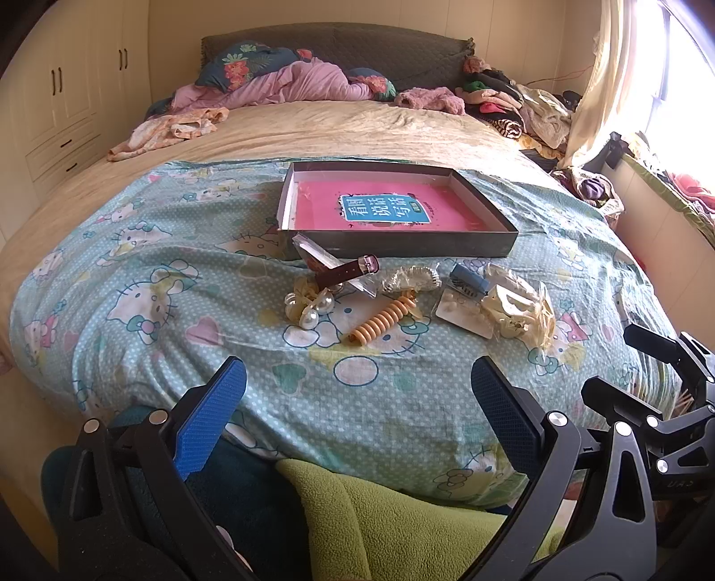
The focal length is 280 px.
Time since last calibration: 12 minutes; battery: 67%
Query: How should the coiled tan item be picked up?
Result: Grip it gently across the middle of its coils so they aren't crushed or stretched.
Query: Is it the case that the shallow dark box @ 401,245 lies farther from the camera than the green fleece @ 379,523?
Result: Yep.
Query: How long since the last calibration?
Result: 12 minutes
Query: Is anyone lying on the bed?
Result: No, nobody is lying on the bed.
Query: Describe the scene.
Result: A bedroom has a large bed with a cartoon-cat sheet spread over its near end. An open shallow box with a pink inside sits on the sheet, with several small items in front of it. Rumpled bedding and piles of clothes lie near the headboard, and a bright window is on the right.
